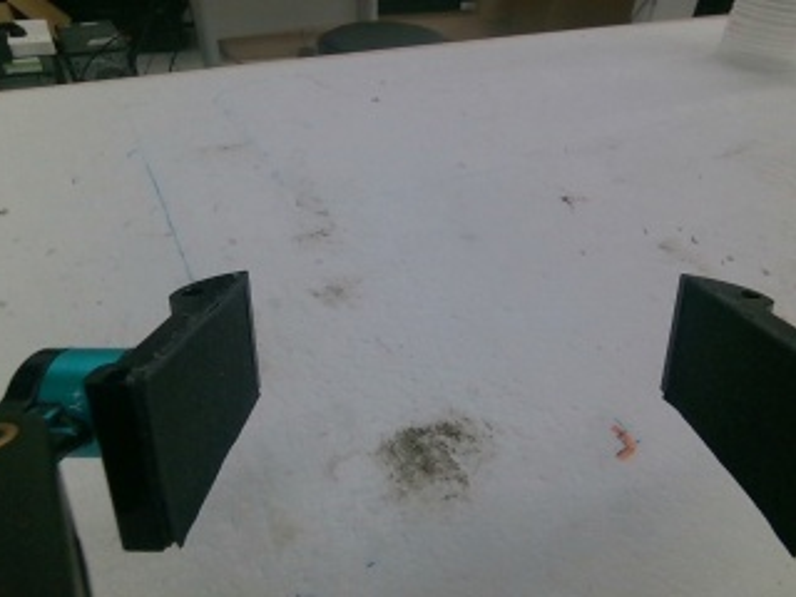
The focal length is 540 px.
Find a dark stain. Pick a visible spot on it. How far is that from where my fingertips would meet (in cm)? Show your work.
Where the fingertips would meet: at (459, 334), depth ~ 11.4 cm
Dark stain: at (429, 456), depth ~ 14.7 cm
Forward = object depth - fingertip depth = 14.7 - 11.4 = 3.3 cm
Right of the fingertips ~ -0.5 cm
Down from the fingertips ~ 3.6 cm
Total distance = sqrt(forward**2 + right**2 + down**2) = sqrt(3.3**2 + (-0.5)**2 + 3.6**2) = 4.9 cm
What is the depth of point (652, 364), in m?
0.178
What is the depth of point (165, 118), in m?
0.314
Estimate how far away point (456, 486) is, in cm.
14.1
